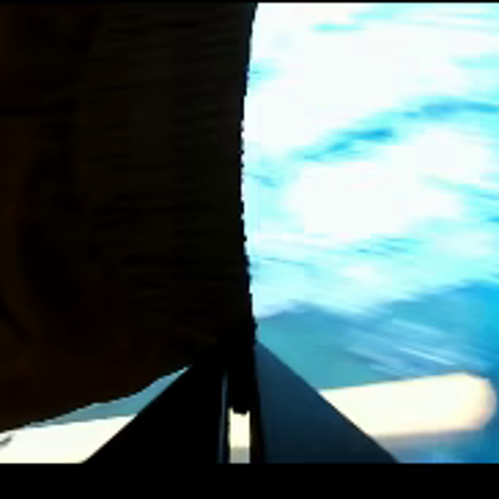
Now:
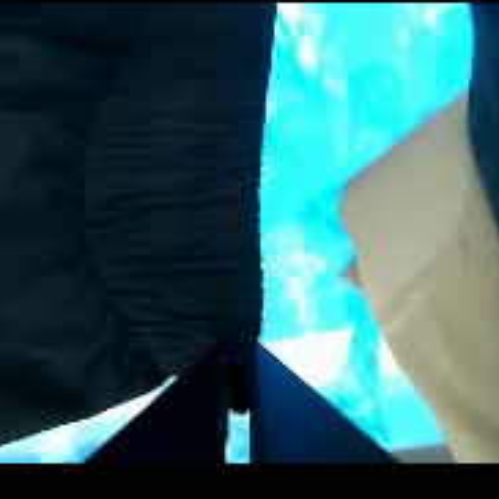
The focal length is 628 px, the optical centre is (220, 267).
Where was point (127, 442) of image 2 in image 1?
on the gripper
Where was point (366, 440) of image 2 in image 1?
on the gripper
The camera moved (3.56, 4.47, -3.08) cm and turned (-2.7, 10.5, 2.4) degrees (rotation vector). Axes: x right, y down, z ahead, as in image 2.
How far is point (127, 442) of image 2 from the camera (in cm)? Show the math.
Same point in image 1: it moves with the camera, so can't triangulate
Depth: about 10.7 cm
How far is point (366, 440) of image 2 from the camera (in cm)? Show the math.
Same point in image 1: it moves with the camera, so can't triangulate
Depth: about 10.9 cm
